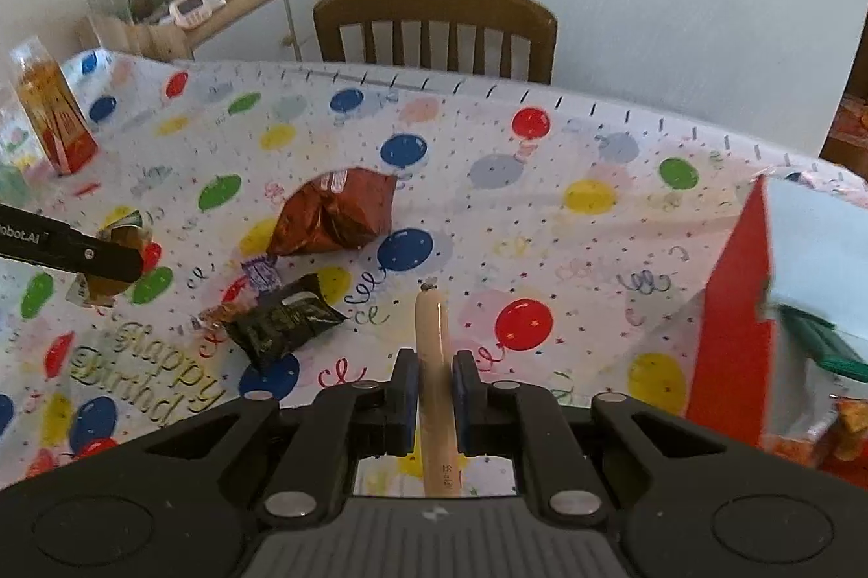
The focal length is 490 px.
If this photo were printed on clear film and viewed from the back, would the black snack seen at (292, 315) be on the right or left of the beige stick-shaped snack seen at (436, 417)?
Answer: right
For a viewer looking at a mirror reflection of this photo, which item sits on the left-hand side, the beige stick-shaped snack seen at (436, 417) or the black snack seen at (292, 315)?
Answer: the beige stick-shaped snack
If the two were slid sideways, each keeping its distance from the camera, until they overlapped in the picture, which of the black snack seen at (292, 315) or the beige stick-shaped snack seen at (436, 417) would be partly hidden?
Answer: the black snack
